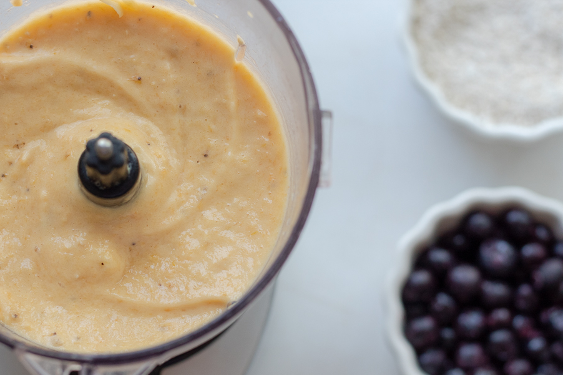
Can you tell me whether the spot at pixel (26, 150) or the blueberry at (464, 282) is closer to the camera? Return JSON. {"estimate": "spot at pixel (26, 150)"}
Estimate the camera's range to the spot at pixel (549, 103). Measure in centimeters. Return JSON. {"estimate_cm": 32.3}
Is the spot at pixel (136, 92) more than 57 centimeters from where the picture was taken? Return JSON. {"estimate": false}
Are the camera and the spot at pixel (218, 135) separated by more than 40 centimeters? Return JSON. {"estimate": false}
